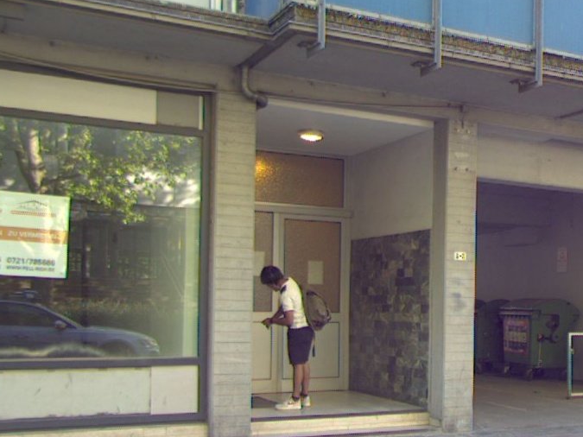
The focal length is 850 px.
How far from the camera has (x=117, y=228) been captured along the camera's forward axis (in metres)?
12.8

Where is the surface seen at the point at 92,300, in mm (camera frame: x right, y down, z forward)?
(-3341, 1396, 15412)

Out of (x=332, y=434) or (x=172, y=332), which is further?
(x=172, y=332)

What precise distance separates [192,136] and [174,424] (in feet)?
9.06

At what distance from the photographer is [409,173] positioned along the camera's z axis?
10.1 meters

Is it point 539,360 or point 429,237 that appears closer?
point 429,237

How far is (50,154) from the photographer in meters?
10.5

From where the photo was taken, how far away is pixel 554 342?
14.7 m

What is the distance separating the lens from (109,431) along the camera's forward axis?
8034 mm

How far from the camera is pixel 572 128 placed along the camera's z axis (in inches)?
394

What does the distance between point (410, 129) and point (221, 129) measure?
2.50 m

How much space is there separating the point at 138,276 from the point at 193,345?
3.20 metres

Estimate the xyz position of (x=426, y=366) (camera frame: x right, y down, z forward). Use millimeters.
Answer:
(1515, 1605, 9440)

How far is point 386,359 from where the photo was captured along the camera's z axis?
10393 millimetres

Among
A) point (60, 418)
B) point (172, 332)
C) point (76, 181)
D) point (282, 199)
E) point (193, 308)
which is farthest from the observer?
point (76, 181)

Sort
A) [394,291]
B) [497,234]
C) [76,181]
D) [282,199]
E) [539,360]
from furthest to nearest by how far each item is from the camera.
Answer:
[497,234] → [539,360] → [76,181] → [282,199] → [394,291]

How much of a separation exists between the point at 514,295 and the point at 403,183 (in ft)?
20.5

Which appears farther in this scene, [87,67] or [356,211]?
[356,211]

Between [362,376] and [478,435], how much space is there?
2700 millimetres

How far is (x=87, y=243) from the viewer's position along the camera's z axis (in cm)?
1624

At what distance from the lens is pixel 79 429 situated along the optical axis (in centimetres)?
794

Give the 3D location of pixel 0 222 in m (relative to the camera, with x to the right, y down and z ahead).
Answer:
(-2.47, 0.06, 7.95)

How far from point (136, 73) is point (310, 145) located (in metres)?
3.59
